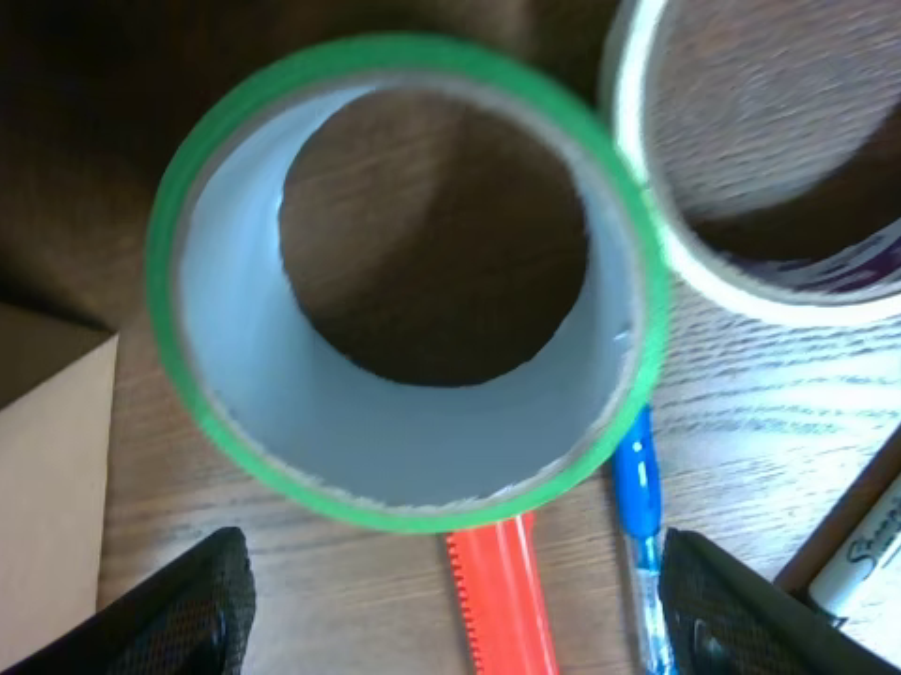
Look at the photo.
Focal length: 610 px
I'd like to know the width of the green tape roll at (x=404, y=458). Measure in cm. approx. 8.6 cm
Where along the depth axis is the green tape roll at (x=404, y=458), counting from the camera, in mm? approx. 133 mm
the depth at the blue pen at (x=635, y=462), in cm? approx. 16.0 cm
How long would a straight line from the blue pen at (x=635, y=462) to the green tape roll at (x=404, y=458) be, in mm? approx. 64 mm
